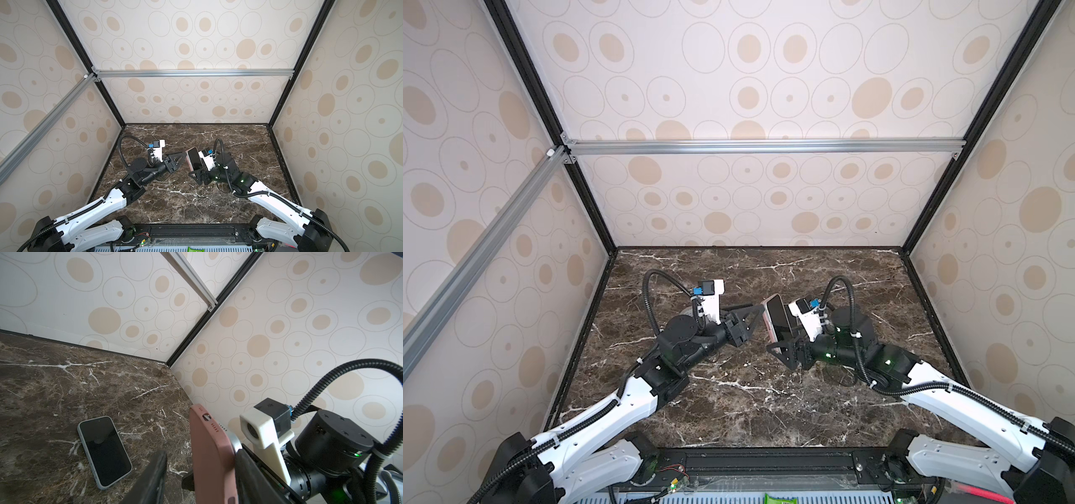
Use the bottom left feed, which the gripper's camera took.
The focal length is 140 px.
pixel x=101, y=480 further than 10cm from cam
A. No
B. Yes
B.
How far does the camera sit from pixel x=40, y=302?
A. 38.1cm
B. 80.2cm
A.
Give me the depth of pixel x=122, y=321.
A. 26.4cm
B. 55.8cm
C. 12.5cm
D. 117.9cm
B.
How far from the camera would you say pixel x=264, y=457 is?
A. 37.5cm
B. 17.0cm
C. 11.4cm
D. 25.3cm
B.
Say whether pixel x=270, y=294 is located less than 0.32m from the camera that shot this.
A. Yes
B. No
B.
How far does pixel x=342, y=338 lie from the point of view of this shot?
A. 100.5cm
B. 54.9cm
B.
